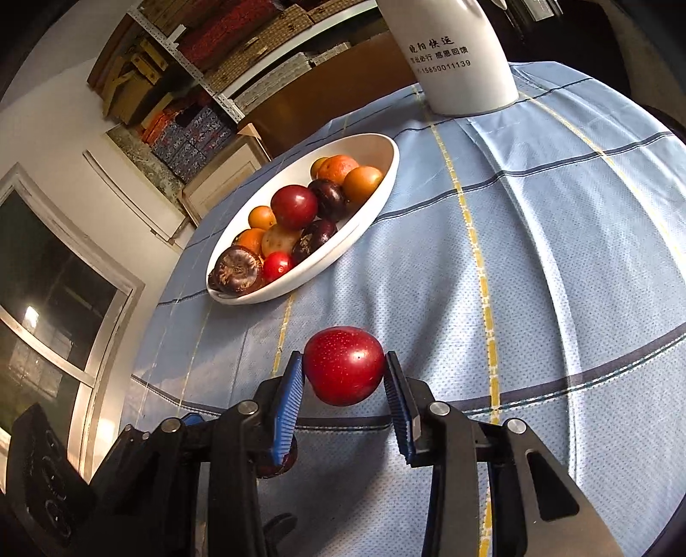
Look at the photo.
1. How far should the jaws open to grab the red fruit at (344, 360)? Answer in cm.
3.7 centimeters.
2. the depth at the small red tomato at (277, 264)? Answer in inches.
8.4 inches.
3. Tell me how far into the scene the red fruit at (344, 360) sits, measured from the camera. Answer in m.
0.110 meters.
